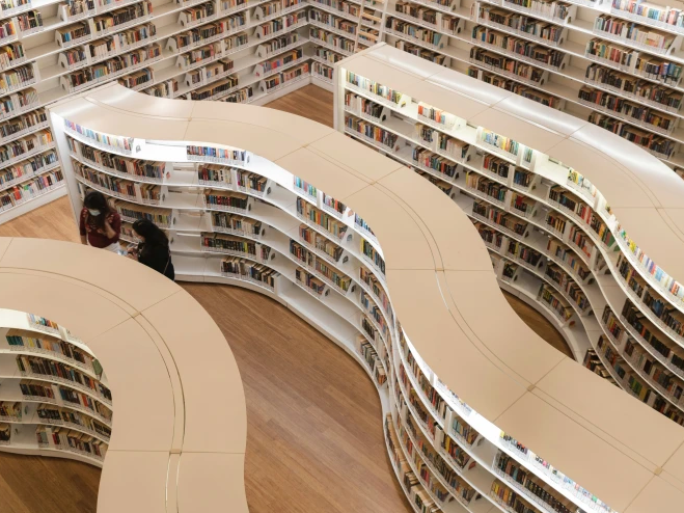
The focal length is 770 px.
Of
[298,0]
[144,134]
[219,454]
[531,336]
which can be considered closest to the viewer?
[219,454]

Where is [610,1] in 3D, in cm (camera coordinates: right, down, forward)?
(309, -294, 889)

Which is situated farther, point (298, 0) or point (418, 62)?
point (298, 0)

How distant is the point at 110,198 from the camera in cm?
860

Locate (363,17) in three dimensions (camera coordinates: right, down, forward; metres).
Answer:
(0.32, -3.58, 11.45)

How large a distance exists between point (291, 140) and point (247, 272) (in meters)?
1.82

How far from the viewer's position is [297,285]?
8453mm

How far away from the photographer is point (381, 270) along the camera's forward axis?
6.96 m

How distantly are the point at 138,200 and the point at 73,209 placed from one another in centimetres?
96

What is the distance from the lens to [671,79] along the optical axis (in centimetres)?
868

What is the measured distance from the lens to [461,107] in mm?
8113

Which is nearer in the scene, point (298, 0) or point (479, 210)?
point (479, 210)

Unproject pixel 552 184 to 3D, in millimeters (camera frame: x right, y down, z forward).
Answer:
(2145, -735, 7850)

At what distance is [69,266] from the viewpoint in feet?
20.2

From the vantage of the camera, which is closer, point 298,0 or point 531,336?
point 531,336

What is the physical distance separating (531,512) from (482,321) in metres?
1.42

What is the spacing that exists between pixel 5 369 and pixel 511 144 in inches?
205

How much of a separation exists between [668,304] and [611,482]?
2277mm

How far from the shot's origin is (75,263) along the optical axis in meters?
6.17

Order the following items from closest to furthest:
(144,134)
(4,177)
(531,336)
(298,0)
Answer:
(531,336), (144,134), (4,177), (298,0)

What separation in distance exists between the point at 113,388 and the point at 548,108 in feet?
17.3

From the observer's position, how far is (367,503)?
6.75 m

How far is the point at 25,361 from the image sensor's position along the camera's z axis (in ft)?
20.9
